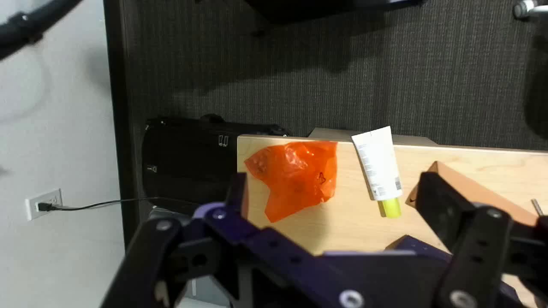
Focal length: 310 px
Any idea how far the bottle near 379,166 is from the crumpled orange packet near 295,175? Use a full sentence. A string stretched from the bottle near 379,166 to the crumpled orange packet near 295,175 would measure 11.9 cm.
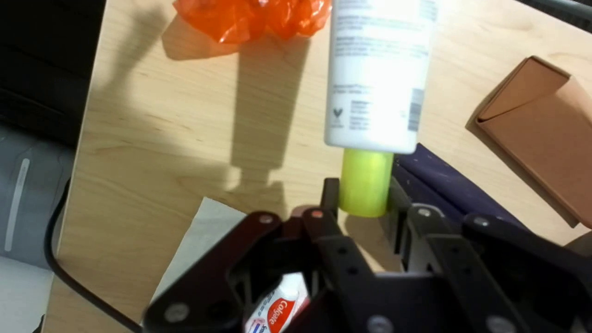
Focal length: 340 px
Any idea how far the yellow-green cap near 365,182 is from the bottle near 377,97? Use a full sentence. A string stretched from the yellow-green cap near 365,182 to the bottle near 377,97 would measure 3.7 cm.
